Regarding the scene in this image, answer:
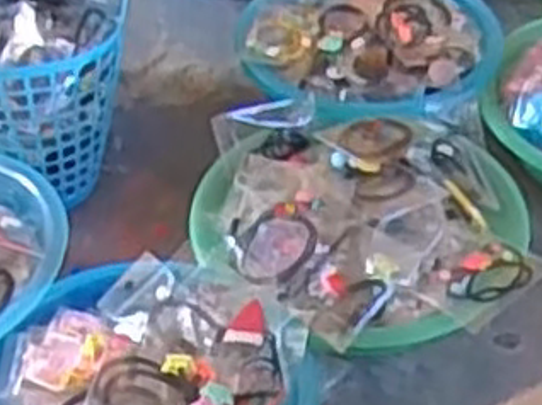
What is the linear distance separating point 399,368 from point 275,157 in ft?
0.633

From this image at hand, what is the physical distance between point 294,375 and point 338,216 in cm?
13.8

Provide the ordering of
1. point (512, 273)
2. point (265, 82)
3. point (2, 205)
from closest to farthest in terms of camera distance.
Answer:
point (512, 273), point (2, 205), point (265, 82)

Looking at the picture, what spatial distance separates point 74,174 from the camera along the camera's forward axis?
927mm

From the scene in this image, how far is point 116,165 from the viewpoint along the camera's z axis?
100.8 cm

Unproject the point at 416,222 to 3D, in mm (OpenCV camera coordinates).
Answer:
(103, 14, 819)

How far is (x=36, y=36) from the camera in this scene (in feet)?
2.876

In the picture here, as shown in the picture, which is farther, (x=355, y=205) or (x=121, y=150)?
(x=121, y=150)

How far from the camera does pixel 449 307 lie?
78.6 cm

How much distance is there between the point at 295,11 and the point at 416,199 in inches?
11.22

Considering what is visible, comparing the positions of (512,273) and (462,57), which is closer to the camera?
(512,273)

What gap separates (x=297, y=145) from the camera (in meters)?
0.909

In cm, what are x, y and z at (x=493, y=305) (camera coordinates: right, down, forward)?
(15.0, 6.9, 77.8)

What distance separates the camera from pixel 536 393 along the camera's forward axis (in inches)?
23.17

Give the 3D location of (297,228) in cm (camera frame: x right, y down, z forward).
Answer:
(1.9, 1.9, 81.5)

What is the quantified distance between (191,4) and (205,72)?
4.69 inches

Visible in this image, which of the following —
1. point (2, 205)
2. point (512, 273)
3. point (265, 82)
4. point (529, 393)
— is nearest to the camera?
point (529, 393)

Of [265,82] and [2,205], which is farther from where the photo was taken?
[265,82]

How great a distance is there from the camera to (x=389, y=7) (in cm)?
100.0

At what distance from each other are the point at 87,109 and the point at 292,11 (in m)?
0.234

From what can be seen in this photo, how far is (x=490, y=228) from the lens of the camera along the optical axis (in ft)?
2.737

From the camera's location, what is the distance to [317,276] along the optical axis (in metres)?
0.792

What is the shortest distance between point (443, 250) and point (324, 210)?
0.290 feet
